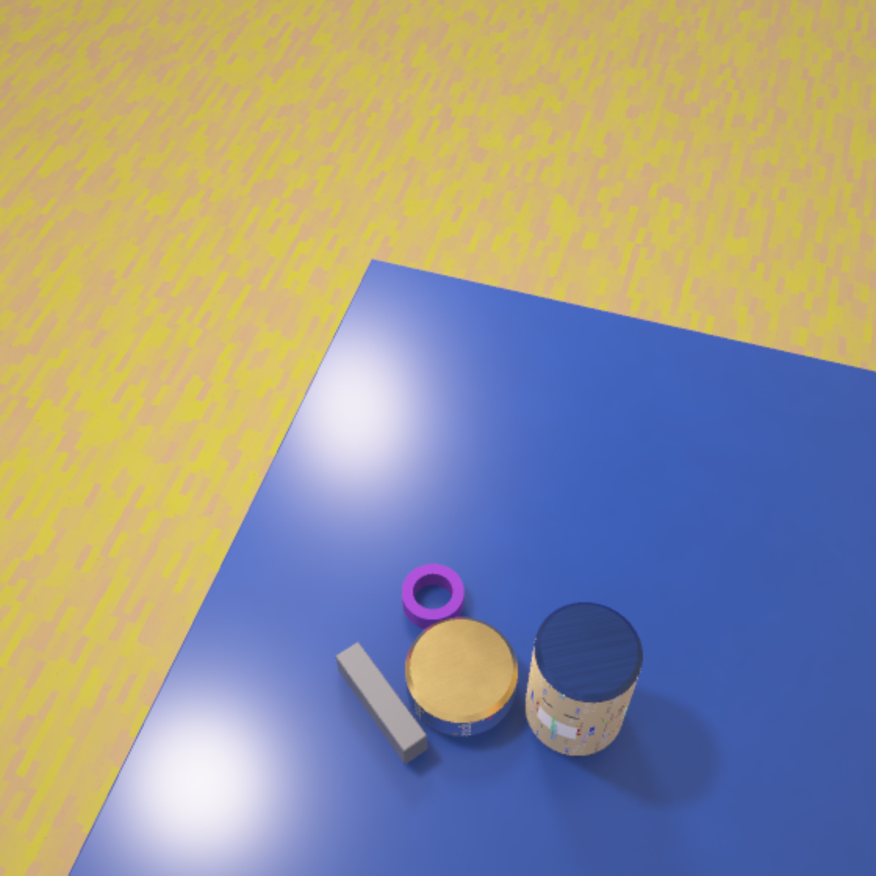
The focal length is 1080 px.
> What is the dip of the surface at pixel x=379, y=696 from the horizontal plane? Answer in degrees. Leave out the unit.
1
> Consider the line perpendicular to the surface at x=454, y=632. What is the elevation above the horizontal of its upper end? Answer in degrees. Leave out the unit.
90
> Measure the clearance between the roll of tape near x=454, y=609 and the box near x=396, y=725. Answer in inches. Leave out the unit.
2
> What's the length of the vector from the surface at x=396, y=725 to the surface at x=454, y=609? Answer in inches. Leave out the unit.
4
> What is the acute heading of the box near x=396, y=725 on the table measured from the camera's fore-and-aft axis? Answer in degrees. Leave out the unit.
35
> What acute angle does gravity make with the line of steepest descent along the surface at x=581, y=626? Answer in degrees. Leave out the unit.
90
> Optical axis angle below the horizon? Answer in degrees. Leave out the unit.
54
